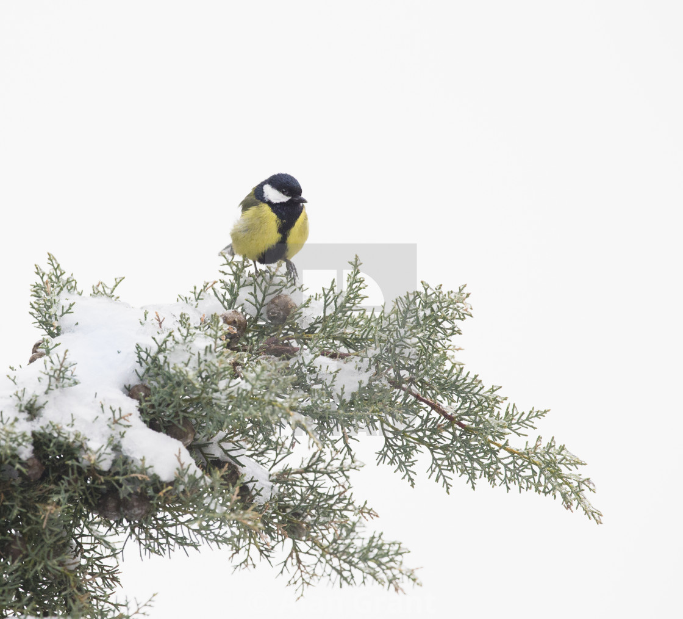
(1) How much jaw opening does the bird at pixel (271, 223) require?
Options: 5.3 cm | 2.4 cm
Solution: 5.3 cm
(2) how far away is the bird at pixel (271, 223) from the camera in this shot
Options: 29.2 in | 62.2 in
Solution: 29.2 in
